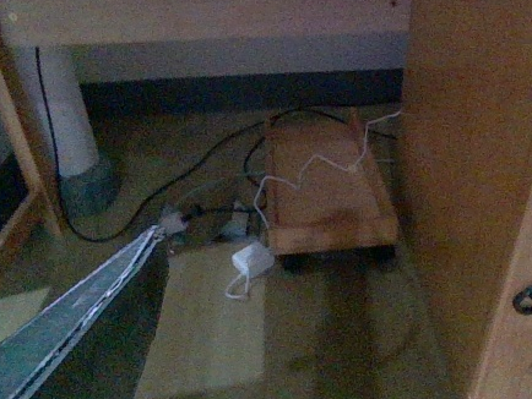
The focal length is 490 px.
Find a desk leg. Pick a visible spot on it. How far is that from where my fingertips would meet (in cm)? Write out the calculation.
Where the fingertips would meet: at (362, 246), depth: about 10.0 cm
Desk leg: at (22, 127), depth: about 89.9 cm
Ahead = object depth - fingertip depth = 89.9 - 10.0 = 79.9 cm
Right of the fingertips: about -56.7 cm
Down from the fingertips: about -3.9 cm
Distance = sqrt(ahead^2 + right^2 + down^2) = sqrt(79.9^2 + (-56.7)^2 + (-3.9)^2) = 98.1 cm
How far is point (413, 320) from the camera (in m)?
0.839
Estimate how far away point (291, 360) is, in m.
0.781
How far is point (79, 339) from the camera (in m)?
0.070
